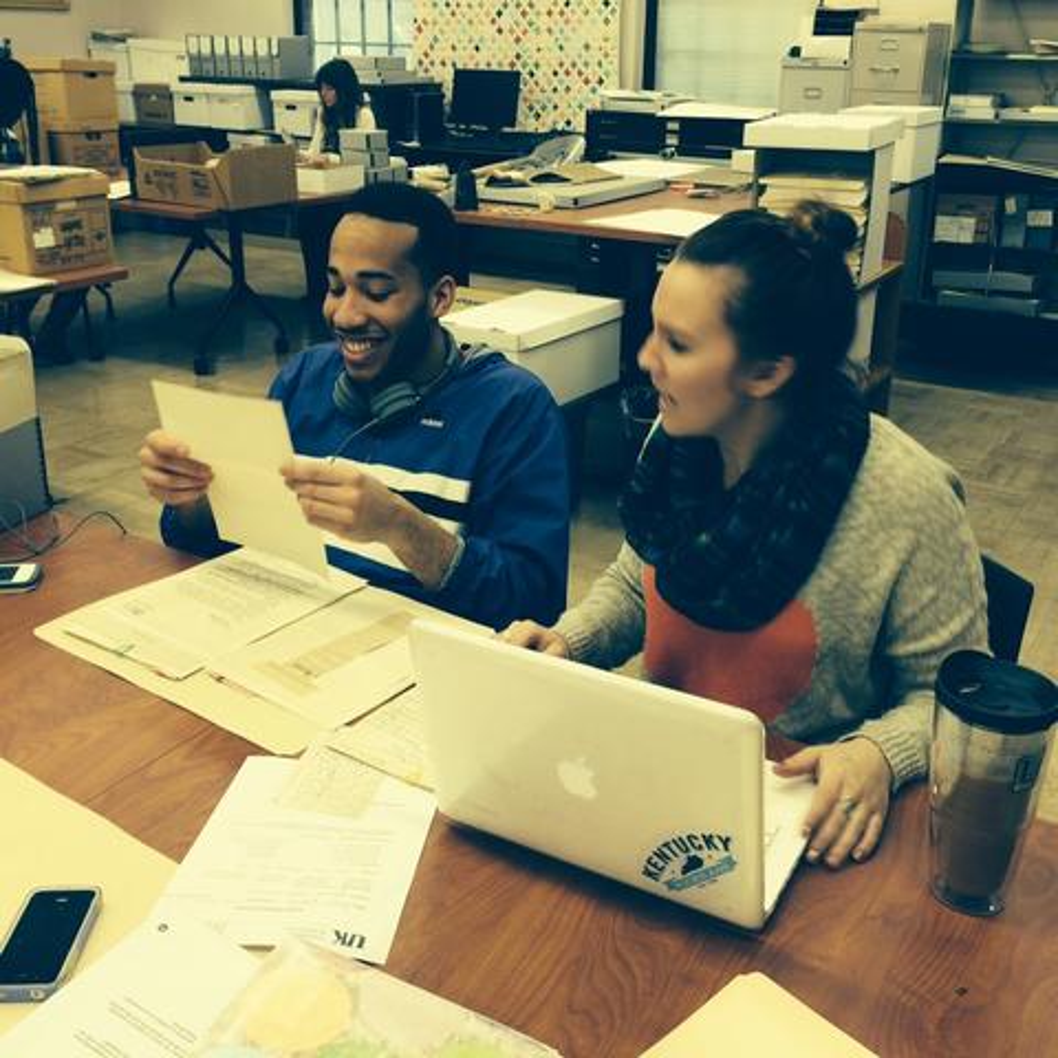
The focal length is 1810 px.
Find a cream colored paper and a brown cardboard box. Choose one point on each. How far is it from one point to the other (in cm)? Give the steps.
Cream colored paper: at (206, 611), depth ≈ 184.5 cm
Brown cardboard box: at (217, 175), depth ≈ 479.5 cm
Difference in the image plane ≈ 113.3 cm
Depth difference = 479.5 - 184.5 = 295.0 cm
Distance = √(difference in the image plane² + depth difference²) = √(113.3² + 295.0²) = 316.0 cm
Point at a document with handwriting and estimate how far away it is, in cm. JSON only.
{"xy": [303, 865], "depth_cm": 146.8}
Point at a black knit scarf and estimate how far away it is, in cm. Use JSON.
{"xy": [748, 516], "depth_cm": 170.1}
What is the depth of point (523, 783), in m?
1.438
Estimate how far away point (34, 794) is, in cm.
155.2
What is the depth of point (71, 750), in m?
1.612
